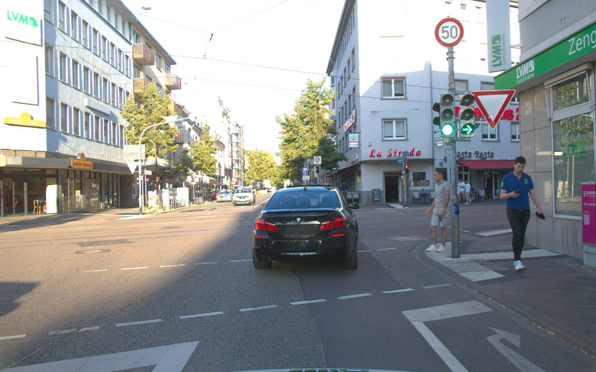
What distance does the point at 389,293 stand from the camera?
22.5ft

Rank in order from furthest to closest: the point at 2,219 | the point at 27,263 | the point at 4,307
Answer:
the point at 2,219 > the point at 27,263 > the point at 4,307

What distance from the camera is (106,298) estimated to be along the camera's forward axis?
6907 mm

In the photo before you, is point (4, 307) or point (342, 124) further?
point (342, 124)

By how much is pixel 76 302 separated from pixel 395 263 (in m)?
5.48

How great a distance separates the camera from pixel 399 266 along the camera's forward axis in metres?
9.21

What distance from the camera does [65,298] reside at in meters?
7.00

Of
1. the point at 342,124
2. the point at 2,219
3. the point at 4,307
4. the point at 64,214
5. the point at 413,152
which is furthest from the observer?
the point at 342,124

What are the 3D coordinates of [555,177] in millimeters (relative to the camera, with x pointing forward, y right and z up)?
(9923, 5006, 106)

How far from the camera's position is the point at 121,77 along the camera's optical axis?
140 feet

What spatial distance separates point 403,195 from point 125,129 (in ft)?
79.6

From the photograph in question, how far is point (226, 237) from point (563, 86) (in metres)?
9.22

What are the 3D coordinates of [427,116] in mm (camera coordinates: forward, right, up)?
(39111, 9721, 4990)

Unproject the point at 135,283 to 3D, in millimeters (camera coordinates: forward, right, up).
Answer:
(7884, -2638, -1514)

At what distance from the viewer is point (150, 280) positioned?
27.3 feet

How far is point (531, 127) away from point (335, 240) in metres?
5.69

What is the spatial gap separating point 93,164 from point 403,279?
2789 centimetres

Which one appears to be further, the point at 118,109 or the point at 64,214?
the point at 118,109

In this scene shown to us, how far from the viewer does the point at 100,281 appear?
8236 millimetres

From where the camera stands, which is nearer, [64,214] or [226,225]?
[226,225]

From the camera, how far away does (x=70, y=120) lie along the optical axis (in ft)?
107

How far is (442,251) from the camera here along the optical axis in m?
10.8

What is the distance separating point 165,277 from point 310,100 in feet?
113
